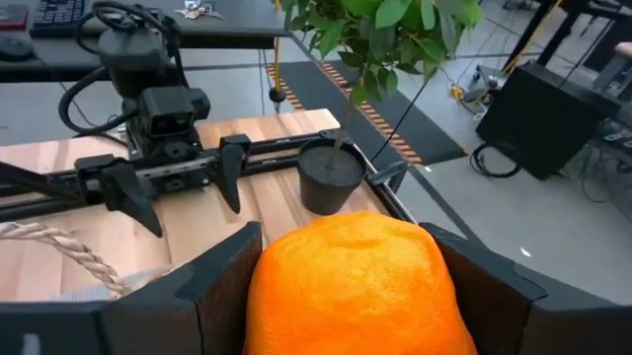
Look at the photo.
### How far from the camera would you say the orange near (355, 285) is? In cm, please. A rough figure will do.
Its depth is about 7 centimeters.

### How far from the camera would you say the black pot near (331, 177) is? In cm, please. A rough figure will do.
Its depth is about 53 centimeters.

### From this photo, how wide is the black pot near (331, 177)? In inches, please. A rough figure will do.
Maybe 4 inches.

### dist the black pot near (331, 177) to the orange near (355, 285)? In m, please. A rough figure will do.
Estimated: 0.46 meters.

